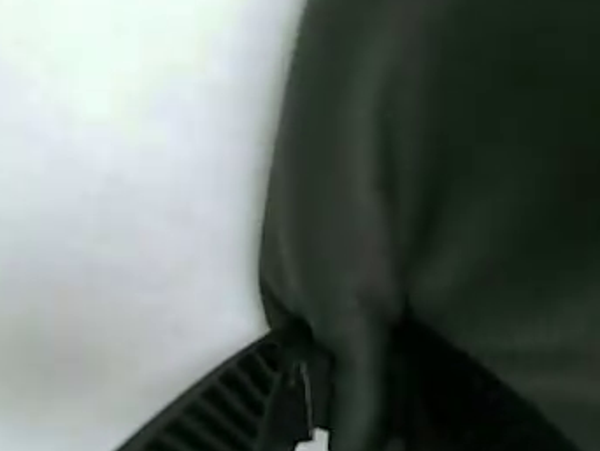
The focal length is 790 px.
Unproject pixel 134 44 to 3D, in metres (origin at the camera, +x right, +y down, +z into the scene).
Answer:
(-0.021, -0.023, 0.106)

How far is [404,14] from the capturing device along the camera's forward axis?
10.8 centimetres

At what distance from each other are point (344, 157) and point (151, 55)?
0.029 metres

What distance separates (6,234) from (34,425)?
0.104 ft

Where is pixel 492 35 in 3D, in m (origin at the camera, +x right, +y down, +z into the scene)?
(0.027, -0.027, 0.110)

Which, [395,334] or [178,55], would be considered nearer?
[178,55]

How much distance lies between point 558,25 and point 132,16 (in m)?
0.058

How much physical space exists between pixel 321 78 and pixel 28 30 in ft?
0.124

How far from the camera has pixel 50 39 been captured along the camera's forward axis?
107 mm

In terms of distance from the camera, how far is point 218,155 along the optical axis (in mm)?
111

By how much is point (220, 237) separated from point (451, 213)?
36 millimetres

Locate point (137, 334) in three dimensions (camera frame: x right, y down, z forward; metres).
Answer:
(-0.024, 0.016, 0.122)

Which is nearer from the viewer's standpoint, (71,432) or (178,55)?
(178,55)

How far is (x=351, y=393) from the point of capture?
4.80 inches

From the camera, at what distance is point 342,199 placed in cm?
11.7

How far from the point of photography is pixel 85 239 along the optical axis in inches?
4.60

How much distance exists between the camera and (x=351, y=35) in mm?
108

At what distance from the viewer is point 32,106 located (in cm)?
11.0

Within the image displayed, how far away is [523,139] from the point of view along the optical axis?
0.117 m

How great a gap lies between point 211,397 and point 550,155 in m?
0.061

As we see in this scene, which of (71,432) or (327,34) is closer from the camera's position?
(327,34)
